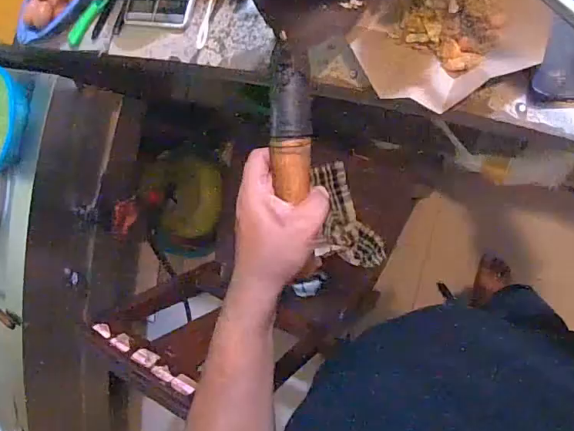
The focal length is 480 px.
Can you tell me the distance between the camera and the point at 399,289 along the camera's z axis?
1.320m

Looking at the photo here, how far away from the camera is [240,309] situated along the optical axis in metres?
0.399

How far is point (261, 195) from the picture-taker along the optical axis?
1.352ft

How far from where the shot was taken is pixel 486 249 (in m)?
1.258

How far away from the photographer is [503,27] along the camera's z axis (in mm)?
494

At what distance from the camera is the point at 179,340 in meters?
0.786

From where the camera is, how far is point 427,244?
1318mm

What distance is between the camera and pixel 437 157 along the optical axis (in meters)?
1.306
